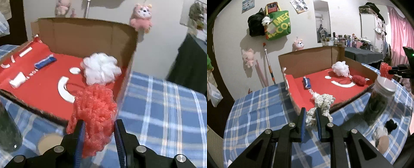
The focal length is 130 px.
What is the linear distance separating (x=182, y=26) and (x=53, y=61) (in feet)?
3.60

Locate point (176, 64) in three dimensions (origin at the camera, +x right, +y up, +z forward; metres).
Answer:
(0.687, 0.190, 1.112)

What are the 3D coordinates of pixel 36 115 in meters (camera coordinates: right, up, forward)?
(-0.138, -0.065, 0.246)

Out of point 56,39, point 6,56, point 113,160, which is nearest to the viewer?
point 113,160

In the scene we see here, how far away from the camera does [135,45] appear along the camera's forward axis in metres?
0.35

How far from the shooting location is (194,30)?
881mm

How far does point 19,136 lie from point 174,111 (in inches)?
13.78

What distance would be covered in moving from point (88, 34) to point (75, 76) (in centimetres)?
13.9

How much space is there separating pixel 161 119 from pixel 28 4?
1.81 metres

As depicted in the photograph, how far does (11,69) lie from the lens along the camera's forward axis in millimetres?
345

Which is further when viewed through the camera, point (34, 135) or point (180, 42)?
point (180, 42)

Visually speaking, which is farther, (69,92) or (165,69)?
(165,69)

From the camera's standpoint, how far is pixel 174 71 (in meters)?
1.15

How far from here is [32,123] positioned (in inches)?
9.26

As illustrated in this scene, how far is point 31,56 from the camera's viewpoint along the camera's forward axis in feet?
1.33

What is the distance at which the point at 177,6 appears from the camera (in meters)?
0.86

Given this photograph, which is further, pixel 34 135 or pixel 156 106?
pixel 156 106

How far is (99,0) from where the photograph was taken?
1.06 m

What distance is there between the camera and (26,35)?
154.8cm

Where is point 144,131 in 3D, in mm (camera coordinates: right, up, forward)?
(84, -95, 251)

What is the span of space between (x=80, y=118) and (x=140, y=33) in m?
1.18

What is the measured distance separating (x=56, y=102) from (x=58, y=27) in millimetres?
269

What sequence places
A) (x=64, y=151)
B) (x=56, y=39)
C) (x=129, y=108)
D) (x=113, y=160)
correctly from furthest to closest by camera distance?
(x=56, y=39) > (x=129, y=108) > (x=113, y=160) > (x=64, y=151)
